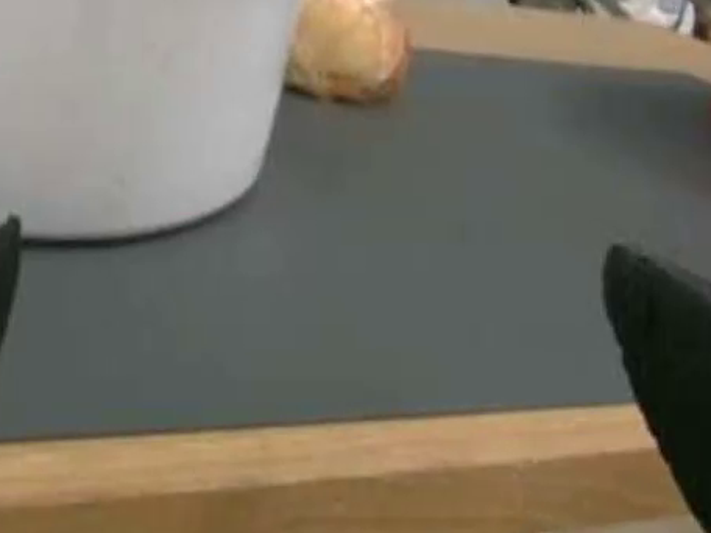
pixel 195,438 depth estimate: 0.225m
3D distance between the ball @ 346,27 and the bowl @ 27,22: 0.258m
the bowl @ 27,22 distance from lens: 0.238m
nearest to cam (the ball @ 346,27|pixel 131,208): pixel 131,208
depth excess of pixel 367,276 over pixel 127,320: 0.064m
